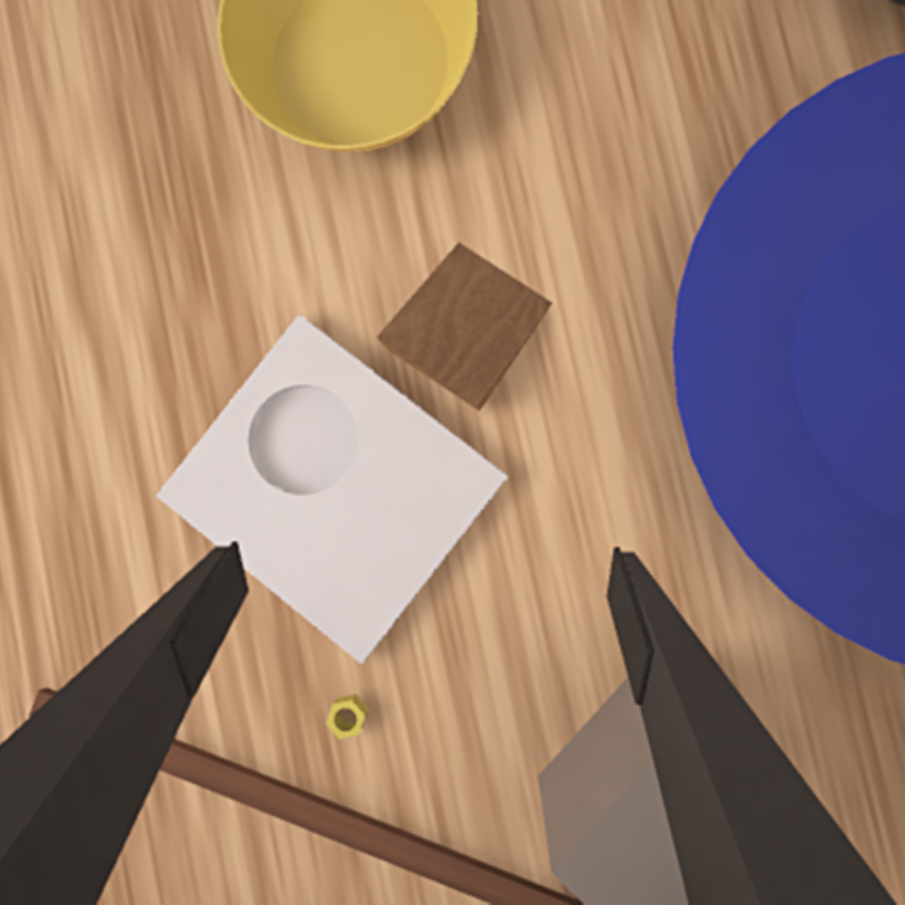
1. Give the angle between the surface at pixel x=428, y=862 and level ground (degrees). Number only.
0
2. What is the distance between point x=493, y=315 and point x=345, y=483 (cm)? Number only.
8.3
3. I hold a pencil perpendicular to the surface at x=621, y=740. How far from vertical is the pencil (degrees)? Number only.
90
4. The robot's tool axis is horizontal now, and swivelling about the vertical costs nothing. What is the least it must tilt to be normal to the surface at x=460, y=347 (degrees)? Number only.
70
